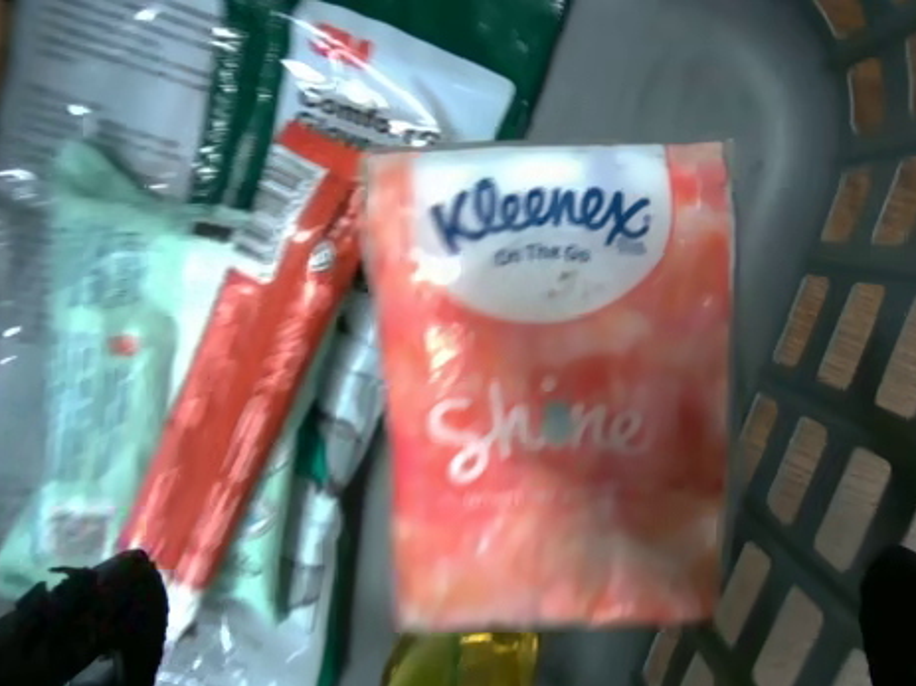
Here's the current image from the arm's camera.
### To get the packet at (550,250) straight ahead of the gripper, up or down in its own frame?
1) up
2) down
1

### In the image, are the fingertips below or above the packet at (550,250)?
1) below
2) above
1

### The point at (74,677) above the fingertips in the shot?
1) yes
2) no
2

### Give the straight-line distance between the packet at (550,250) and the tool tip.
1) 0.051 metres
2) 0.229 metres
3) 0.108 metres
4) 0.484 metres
1

